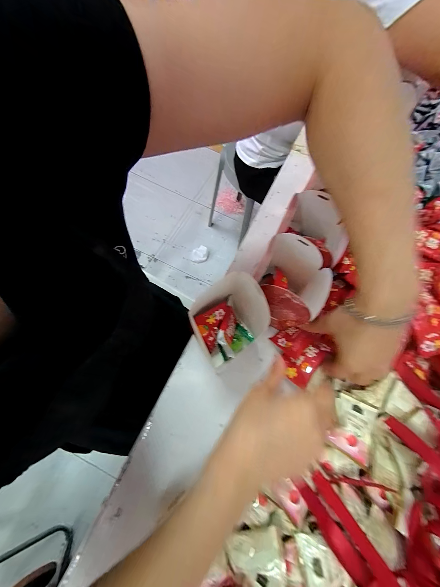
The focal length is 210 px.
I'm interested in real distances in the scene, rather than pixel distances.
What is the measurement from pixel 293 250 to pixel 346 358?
0.466ft

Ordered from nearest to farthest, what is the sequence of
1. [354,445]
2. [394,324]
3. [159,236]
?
[394,324] → [354,445] → [159,236]

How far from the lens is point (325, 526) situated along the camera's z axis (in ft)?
0.734

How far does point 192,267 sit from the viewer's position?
3.819 ft

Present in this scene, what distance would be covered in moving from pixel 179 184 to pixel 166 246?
43.2cm

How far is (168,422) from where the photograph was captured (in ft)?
0.942

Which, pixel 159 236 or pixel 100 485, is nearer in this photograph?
pixel 100 485

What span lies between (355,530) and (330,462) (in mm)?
57

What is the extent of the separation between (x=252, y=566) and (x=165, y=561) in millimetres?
136

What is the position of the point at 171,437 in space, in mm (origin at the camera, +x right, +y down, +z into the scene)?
(-65, 191, 280)

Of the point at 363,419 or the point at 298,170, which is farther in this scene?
the point at 298,170

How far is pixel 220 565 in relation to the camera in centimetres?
23.2

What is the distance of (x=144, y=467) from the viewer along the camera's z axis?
272 millimetres

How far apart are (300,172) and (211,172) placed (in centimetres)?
99.5

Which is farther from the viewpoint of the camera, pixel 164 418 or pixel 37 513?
pixel 37 513

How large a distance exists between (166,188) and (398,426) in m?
1.456

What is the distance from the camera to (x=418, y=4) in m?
0.289

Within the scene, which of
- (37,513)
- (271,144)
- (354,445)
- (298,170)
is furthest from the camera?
(37,513)

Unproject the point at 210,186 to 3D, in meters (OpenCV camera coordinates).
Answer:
(-0.059, -0.661, 1.309)

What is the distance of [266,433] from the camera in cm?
17.4

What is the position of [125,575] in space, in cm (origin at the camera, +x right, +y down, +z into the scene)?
(-7.2, 21.5, 16.1)

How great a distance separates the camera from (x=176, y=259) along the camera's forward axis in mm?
1174

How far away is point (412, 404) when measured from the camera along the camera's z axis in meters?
0.256
